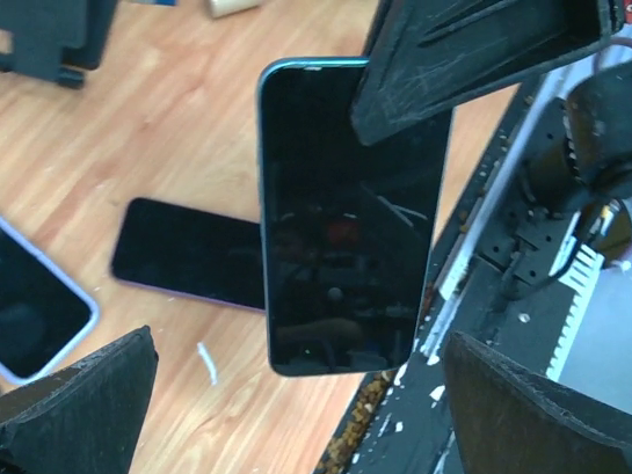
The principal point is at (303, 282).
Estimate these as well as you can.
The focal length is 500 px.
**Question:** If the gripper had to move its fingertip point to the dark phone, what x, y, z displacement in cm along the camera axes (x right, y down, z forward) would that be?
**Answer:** (-9.4, -4.4, 23.7)

